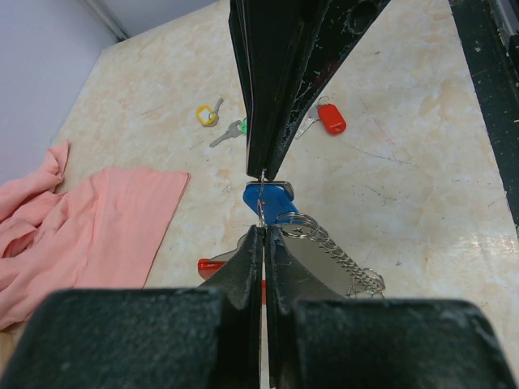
distance camera the blue key @ (278, 194)
=> About 158 millimetres from the camera.
Is the red key @ (332, 119)'s width under 11 millimetres?
=> no
Please estimate how far the red key @ (332, 119) lies from the blue key @ (278, 194).
=> Estimated: 222 millimetres.
Camera-to-bare silver key @ (233, 131) range?
=> Depth: 419 millimetres.
